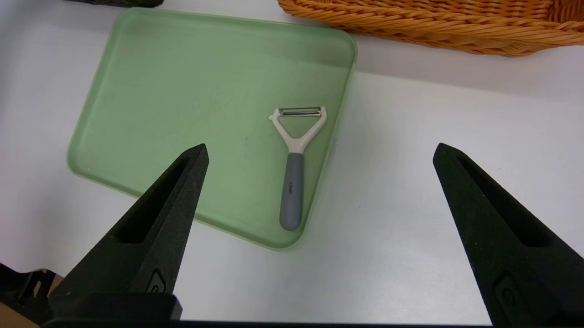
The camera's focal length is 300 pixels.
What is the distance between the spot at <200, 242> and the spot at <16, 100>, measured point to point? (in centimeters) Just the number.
43.9
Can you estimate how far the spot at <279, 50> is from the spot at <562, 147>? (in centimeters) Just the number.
31.9
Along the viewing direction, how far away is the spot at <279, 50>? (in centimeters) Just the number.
37.8
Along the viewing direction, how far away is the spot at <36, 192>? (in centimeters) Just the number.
45.4
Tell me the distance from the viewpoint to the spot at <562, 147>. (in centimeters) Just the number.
27.9
